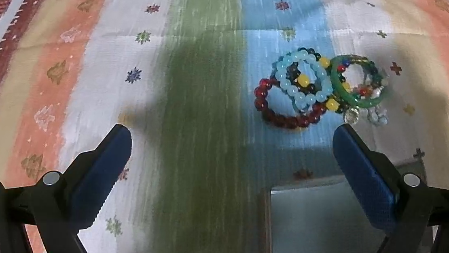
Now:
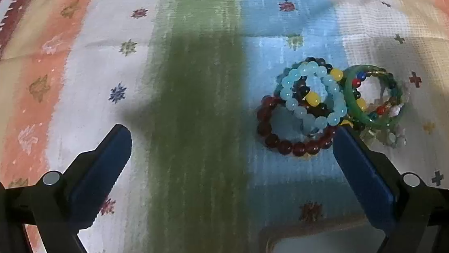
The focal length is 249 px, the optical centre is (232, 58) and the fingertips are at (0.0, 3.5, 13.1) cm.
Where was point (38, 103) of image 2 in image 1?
[56, 86]
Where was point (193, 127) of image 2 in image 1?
[200, 102]
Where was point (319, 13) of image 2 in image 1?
[310, 11]
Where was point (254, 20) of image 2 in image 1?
[253, 16]
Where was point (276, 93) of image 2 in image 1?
[272, 76]
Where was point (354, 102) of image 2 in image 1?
[340, 85]
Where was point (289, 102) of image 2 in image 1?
[283, 82]
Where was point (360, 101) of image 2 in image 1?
[345, 85]
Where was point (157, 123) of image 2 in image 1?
[169, 98]
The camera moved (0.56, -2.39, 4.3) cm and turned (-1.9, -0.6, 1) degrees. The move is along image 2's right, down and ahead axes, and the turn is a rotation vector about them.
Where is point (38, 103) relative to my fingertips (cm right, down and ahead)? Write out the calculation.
In image 1: (56, 86)
Lens distortion: too large to triangulate
Depth ≈ 23.4 cm
Right of the camera ≈ -23.9 cm
Down from the camera ≈ 5.6 cm
From the fingertips = (right, down, depth) - fingertips = (-23.9, 5.6, 23.4) - (0.0, 3.5, 13.1) = (-23.9, 2.1, 10.3) cm
Between the fingers? no
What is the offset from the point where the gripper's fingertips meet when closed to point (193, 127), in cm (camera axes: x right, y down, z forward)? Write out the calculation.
In image 1: (200, 102)
Lens distortion: small
With the camera's turn undone = (200, 102) rotated by (1.9, 0.6, -1) degrees = (204, 94)
Disparity in y = 94 - 127 = -33 px
Pixels from centre = 94 - 58 = 36 px
Depth = (focal length × move down - pixels from centre × move ahead) / disparity = (249 × (-2.39) - 36 × 4.3) / (-33) = (-595.11 - 154.8) / (-33) = -749.91 / (-33) = 22.7 cm
Right of the camera ≈ -3.7 cm
Down from the camera ≈ 6.5 cm
From the fingertips = (right, down, depth) - fingertips = (-3.7, 6.5, 22.7) - (0.0, 3.5, 13.1) = (-3.7, 3.0, 9.6) cm
Between the fingers? no
